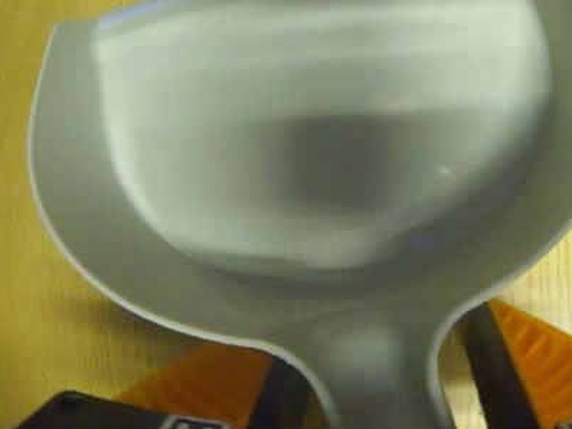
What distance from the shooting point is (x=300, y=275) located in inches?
6.00

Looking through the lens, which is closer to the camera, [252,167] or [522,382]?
[522,382]

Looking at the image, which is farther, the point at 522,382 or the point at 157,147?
the point at 157,147

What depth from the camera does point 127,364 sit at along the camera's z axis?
172 mm

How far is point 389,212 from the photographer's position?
14.9 centimetres

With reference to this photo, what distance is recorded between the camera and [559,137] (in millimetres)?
129

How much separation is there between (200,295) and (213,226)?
3.1 cm

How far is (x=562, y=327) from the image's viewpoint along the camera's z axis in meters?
0.138

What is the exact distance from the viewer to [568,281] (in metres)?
0.138

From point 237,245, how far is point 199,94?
65 millimetres

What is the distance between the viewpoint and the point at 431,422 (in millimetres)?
108

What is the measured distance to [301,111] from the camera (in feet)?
0.519

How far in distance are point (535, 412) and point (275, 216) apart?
0.347 feet

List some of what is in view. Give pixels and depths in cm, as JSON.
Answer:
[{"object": "white dustpan", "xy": [330, 118], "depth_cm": 15.6}]

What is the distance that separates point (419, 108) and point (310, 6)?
0.062 metres

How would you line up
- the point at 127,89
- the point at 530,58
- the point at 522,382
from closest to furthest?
the point at 522,382 < the point at 530,58 < the point at 127,89

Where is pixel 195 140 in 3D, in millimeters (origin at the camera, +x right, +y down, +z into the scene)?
(-34, -29, 167)

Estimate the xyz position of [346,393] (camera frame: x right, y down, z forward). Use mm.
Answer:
(13, 55, 115)
